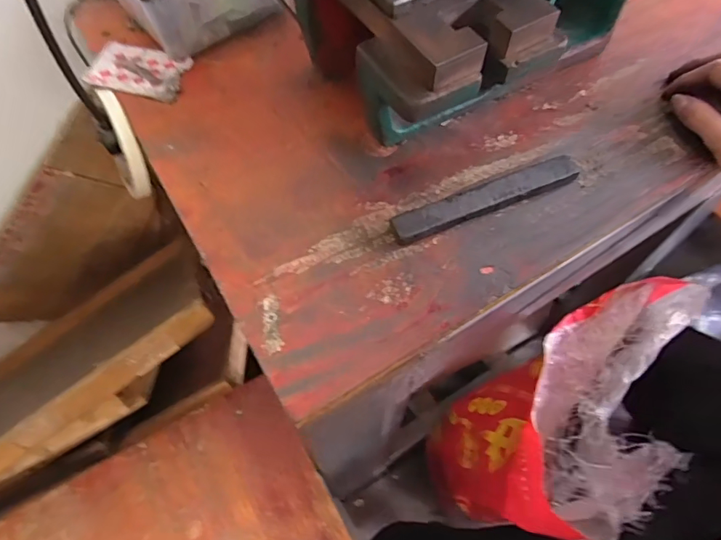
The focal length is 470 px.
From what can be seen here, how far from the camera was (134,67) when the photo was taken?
442 millimetres

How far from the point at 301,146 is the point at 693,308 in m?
0.464

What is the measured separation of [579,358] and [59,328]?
0.779 meters

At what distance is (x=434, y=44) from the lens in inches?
11.64

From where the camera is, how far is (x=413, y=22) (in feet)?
1.001

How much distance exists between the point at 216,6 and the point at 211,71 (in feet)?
0.180

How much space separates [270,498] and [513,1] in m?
0.478

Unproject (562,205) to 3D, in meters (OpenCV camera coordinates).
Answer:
(0.155, -0.049, 0.363)

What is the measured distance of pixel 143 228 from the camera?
0.787 meters

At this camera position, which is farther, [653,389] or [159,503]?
[653,389]

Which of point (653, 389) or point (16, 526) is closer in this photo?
point (16, 526)

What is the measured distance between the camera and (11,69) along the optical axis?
0.520 metres

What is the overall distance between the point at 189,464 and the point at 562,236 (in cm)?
41.8

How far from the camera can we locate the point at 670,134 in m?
0.397

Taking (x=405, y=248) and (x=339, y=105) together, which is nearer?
(x=405, y=248)

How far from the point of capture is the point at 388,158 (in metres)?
0.386

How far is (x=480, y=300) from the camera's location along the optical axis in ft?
1.063

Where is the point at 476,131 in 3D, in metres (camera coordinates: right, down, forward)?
(0.098, -0.117, 0.400)

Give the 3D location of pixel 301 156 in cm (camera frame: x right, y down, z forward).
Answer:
(-4.9, -9.3, 39.0)

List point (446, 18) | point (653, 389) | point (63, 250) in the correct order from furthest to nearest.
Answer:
point (63, 250)
point (653, 389)
point (446, 18)

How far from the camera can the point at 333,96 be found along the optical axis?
1.367ft

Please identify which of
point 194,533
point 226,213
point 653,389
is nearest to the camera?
point 226,213

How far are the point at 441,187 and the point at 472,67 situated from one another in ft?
0.304
